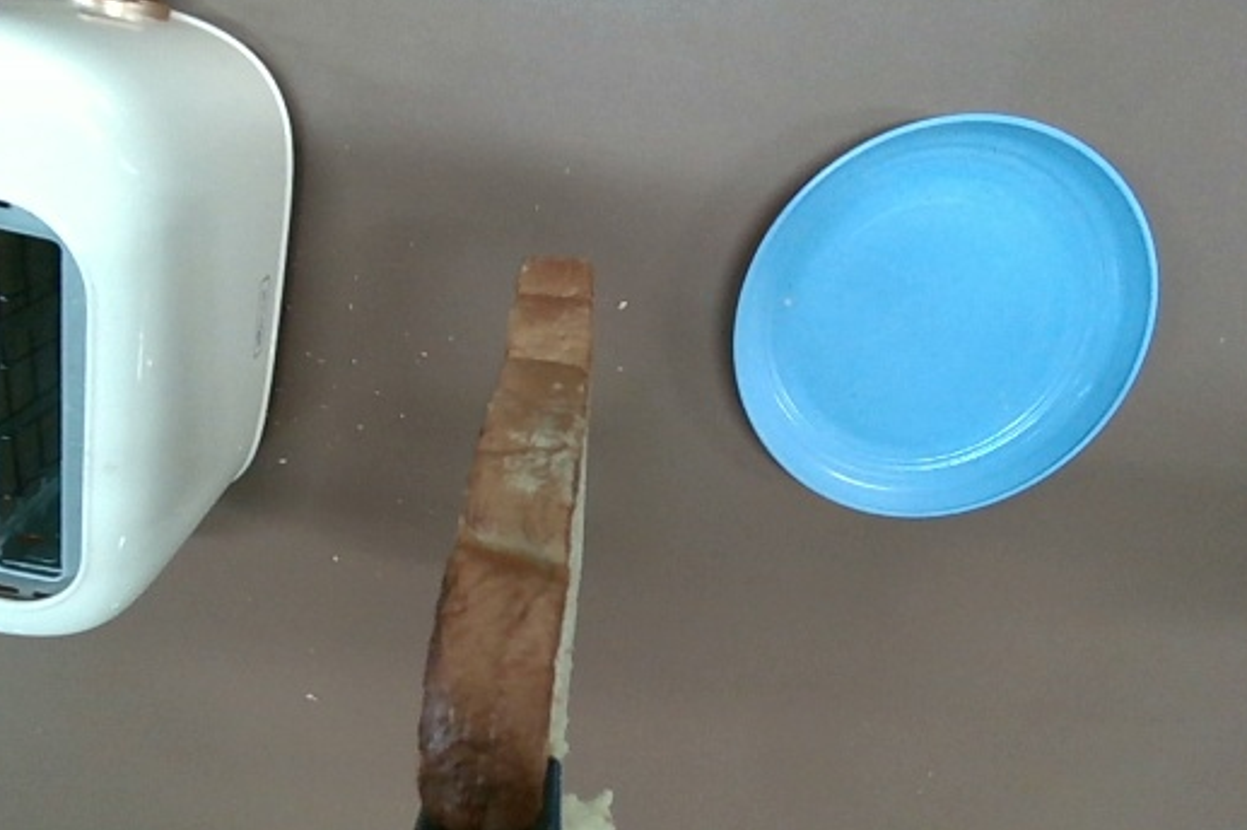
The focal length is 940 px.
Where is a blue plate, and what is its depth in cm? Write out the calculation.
Position in the image: (949, 300)
Edges: (736, 316), (1154, 316)
Span in the image = 1154 - 736 = 418 px
Actual span ~ 19.7 cm
Distance = focal length * actual span / span in the image = 940 * 19.7 / 418 = 44.3 cm
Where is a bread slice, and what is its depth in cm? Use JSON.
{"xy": [500, 652], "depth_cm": 12.3}
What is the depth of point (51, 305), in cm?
32.9
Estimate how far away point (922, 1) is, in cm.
40.8
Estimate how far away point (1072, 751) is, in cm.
57.9
